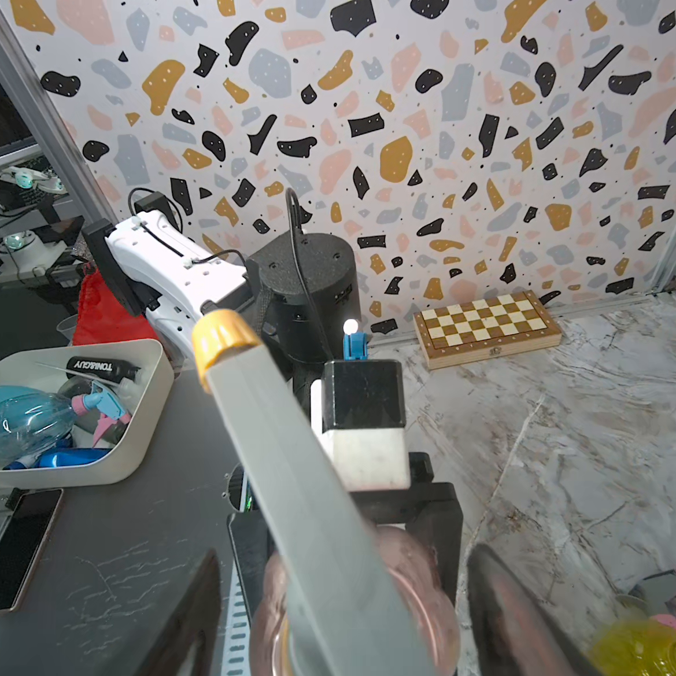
[INFO] lateral gap to the yellow bottle located at (652, 661): right by 258 mm
[INFO] fingertip plane to the yellow bottle located at (652, 661): 122 mm
